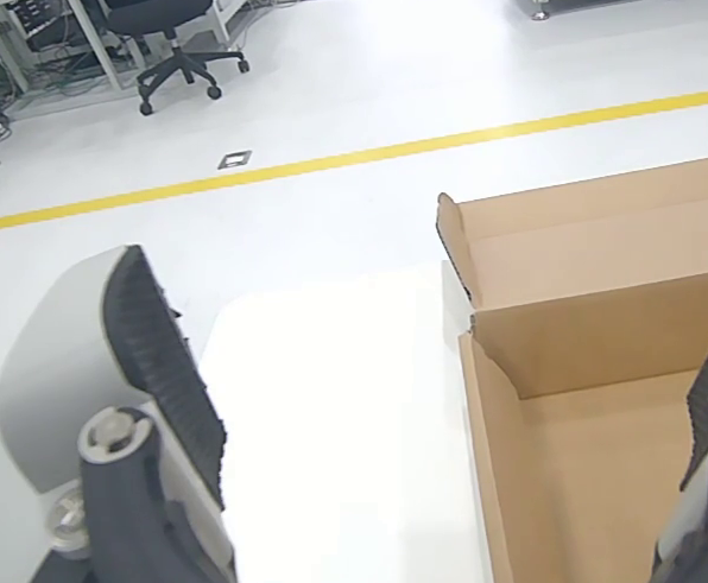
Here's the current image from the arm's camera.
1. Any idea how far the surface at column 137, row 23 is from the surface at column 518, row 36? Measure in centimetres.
192.0
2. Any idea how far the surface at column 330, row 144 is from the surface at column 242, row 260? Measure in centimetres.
71.9
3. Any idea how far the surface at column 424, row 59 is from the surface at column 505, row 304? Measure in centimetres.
266.0
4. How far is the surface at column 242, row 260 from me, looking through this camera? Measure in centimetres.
187.7
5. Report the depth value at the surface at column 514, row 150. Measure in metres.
1.926
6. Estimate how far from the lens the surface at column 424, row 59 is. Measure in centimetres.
272.5
